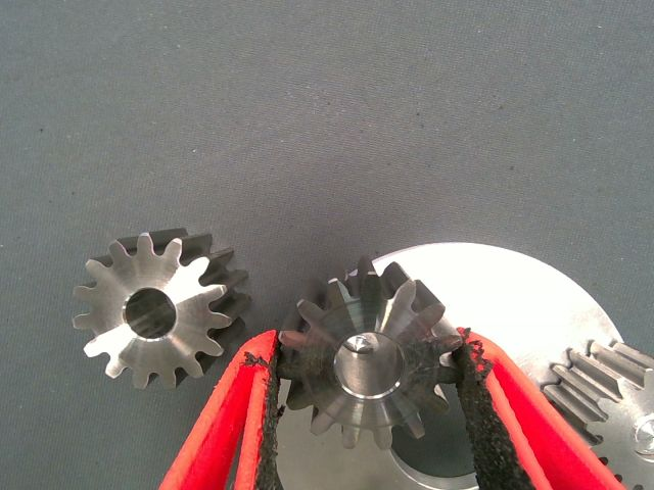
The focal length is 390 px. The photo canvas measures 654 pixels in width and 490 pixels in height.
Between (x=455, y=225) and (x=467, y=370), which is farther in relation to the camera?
(x=455, y=225)

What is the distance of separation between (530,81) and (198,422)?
14.8 cm

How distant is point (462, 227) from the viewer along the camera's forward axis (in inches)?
5.71

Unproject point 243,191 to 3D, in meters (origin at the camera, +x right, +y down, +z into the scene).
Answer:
(-0.033, -0.018, 0.145)

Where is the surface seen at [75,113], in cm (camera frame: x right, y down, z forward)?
(-9.5, -4.6, 14.3)

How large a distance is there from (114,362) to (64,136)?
0.282ft

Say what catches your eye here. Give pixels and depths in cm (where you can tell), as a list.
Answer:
- smaller gear (363, 352)
- larger gear (154, 311): 13.0 cm
- round steel plate (511, 296): 13.8 cm

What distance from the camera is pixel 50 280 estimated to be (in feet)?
0.492

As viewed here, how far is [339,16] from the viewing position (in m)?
0.139

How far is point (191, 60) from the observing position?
5.54 inches

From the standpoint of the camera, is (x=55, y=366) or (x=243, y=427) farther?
(x=55, y=366)

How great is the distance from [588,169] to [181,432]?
0.186 meters

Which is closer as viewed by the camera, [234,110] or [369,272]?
[369,272]

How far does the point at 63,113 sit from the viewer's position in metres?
0.143

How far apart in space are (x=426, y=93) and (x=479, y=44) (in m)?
0.025

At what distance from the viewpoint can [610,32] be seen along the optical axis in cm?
13.8

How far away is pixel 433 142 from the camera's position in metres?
0.142

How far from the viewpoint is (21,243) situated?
0.149m
